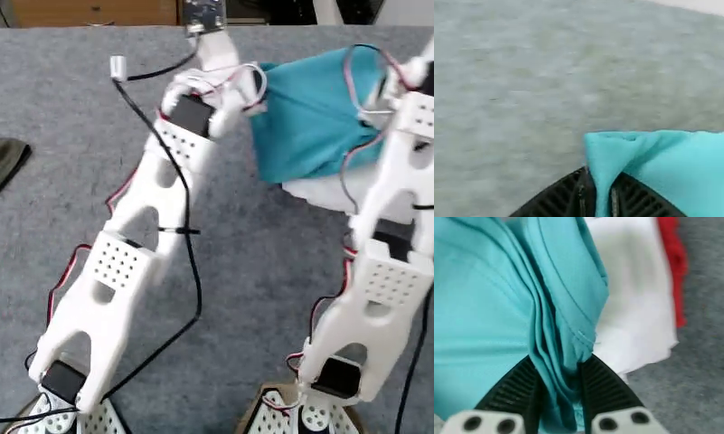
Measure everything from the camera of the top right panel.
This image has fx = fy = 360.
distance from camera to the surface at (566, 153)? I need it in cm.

about 25.3 centimetres

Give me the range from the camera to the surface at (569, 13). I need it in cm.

about 31.2 centimetres

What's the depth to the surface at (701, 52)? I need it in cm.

about 33.3 centimetres

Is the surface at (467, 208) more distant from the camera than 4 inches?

yes

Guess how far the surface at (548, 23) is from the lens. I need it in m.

about 0.302 metres

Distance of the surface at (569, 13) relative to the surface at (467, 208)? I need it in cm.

about 17.7 centimetres

